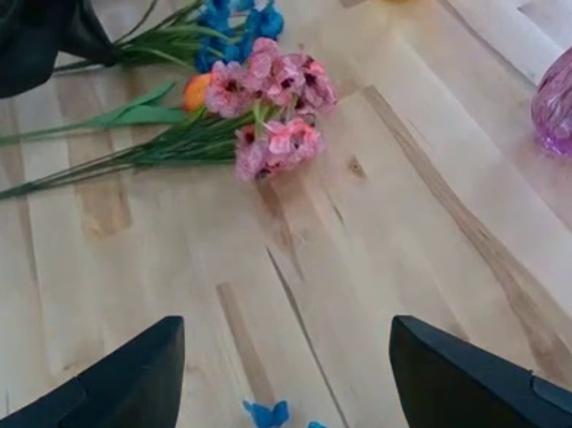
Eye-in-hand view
Along the gripper's pointing direction, the pink bloom at column 229, row 97 lies ahead of the fingertips by 24.3 cm.
The end effector points straight at the pink bloom at column 229, row 97 after shifting 2.8 cm to the left and 4.5 cm up.
